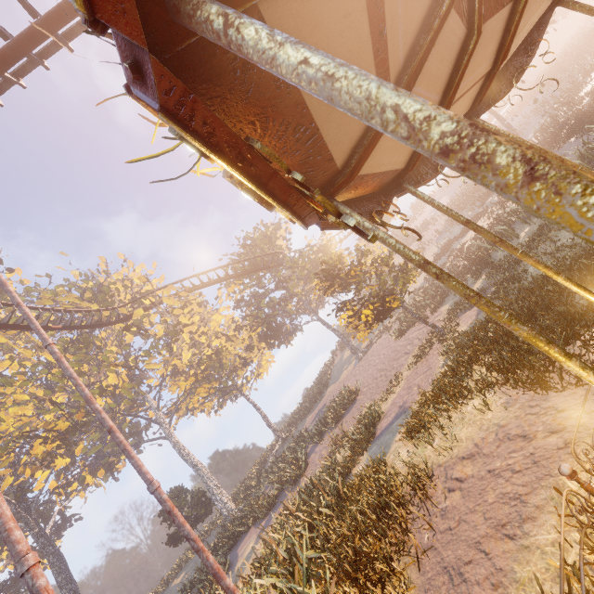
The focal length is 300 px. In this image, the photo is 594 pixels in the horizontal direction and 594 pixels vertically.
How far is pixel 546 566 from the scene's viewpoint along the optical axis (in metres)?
3.47

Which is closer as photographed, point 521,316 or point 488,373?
point 488,373

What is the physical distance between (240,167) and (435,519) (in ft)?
21.5

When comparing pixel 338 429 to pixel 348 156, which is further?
pixel 338 429

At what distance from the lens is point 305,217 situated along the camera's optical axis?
2221 mm

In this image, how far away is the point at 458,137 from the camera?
2.14 ft

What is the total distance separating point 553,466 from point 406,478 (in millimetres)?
3103

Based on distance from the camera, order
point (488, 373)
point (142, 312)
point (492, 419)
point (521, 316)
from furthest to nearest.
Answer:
point (142, 312) > point (521, 316) > point (488, 373) > point (492, 419)

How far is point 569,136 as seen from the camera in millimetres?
19766

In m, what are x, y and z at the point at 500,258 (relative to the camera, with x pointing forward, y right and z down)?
(15.20, 10.42, -1.97)

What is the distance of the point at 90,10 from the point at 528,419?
7.49m

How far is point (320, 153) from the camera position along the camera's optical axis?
221cm

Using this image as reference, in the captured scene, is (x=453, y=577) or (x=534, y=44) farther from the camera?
(x=534, y=44)

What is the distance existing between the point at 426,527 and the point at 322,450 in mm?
15337

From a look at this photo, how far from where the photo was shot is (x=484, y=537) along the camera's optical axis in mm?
4195

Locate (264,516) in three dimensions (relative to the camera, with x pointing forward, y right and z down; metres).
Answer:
(20.28, -2.25, 14.99)

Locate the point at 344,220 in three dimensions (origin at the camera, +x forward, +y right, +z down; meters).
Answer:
(1.65, 0.27, -0.43)

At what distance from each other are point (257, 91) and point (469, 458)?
278 inches

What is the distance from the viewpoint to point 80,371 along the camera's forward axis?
90.8 ft

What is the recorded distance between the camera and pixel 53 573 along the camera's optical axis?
997 inches

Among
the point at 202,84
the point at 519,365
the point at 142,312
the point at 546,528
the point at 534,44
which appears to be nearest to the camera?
the point at 202,84

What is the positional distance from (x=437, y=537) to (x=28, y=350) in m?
40.4

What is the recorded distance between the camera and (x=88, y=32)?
50.4 inches
